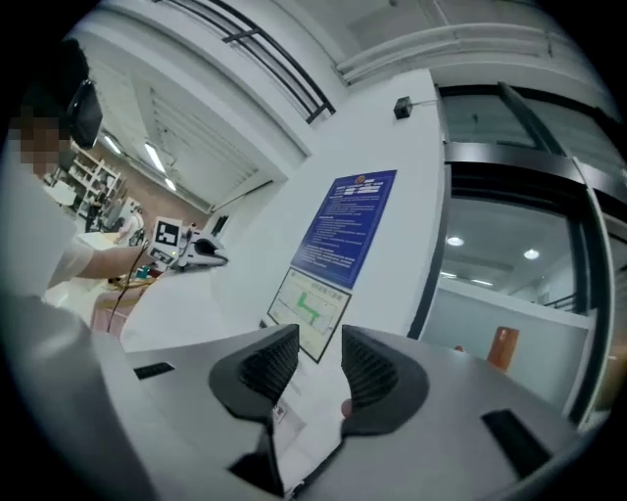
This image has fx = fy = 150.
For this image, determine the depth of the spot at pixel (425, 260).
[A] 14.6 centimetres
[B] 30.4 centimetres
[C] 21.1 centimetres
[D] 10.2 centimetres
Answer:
B
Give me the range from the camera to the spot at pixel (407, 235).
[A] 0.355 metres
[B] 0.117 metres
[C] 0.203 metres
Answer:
A
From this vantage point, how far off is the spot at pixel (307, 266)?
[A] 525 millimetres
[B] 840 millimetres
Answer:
A
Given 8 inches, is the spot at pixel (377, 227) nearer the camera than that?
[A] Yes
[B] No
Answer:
B
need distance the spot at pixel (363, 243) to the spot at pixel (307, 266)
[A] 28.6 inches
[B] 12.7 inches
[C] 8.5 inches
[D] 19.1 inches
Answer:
C
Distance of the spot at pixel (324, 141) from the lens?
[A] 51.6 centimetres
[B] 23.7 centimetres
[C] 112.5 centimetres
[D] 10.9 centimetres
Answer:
C
